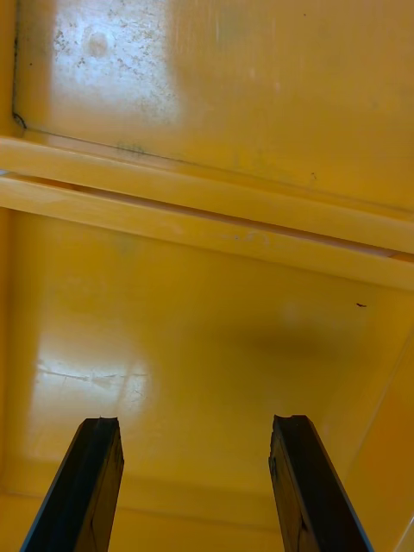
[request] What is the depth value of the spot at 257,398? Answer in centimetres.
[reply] 27.0 centimetres
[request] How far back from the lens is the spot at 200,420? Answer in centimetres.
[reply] 27.6 centimetres
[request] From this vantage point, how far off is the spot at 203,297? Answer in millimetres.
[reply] 243 millimetres
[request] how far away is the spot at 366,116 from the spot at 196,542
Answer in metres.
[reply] 0.373 metres
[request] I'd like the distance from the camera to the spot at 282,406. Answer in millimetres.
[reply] 273 millimetres
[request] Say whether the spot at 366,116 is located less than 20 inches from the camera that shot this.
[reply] yes
